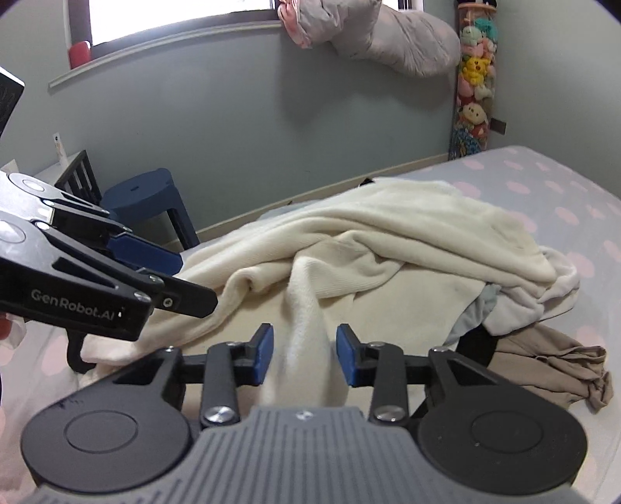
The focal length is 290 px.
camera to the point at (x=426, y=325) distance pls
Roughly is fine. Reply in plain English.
The camera is 0.21 m from the point at (x=426, y=325).
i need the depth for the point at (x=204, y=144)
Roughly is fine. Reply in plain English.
The point at (x=204, y=144) sits about 1.06 m away.
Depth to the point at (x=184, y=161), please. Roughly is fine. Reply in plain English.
Depth: 1.06 m.
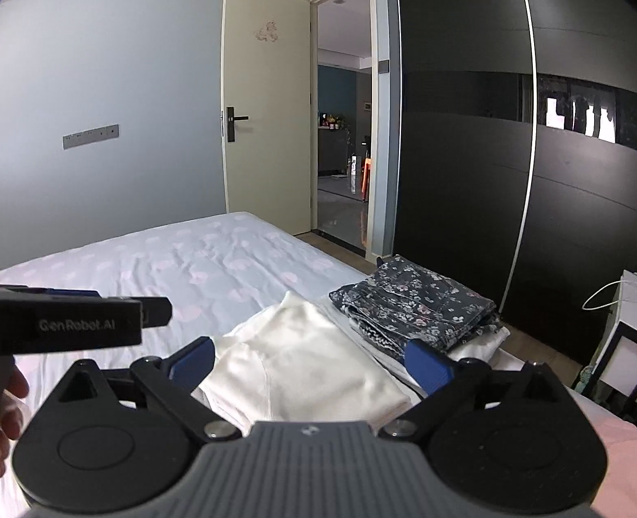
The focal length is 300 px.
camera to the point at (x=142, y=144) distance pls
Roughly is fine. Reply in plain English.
The camera is 1.71 m from the point at (x=142, y=144).
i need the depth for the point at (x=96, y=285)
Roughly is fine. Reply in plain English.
The point at (x=96, y=285) sits about 0.77 m away.
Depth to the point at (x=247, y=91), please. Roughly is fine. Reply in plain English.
Depth: 1.88 m.
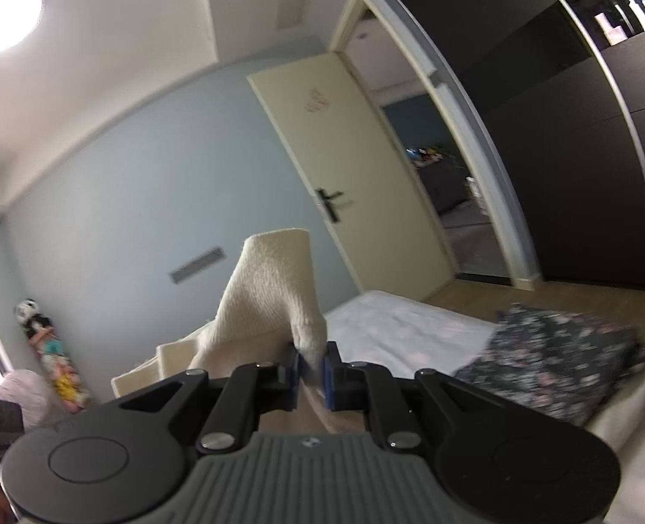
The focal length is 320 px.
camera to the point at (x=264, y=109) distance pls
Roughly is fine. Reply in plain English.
The camera is 2.15 m from the point at (x=264, y=109).
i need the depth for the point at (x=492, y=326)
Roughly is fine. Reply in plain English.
The point at (x=492, y=326) sits about 0.70 m away.
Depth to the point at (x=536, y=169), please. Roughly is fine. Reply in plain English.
Depth: 1.21 m.
